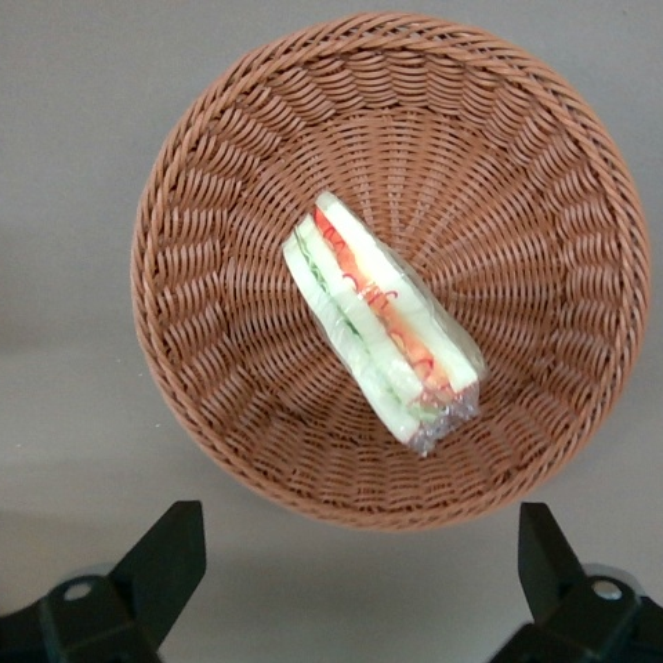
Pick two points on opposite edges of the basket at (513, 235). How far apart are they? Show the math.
Actual size ≈ 28.6 cm
Edge pixels: (131, 272), (648, 272)
Size in pixels = 648 - 131 = 517 px
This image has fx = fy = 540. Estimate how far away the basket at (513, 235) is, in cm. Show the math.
Depth = focal length * actual size / size in pixels = 540 * 28.6 / 517 = 29.9 cm
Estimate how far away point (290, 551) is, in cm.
40.2
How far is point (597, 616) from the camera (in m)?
0.10
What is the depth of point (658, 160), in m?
0.33
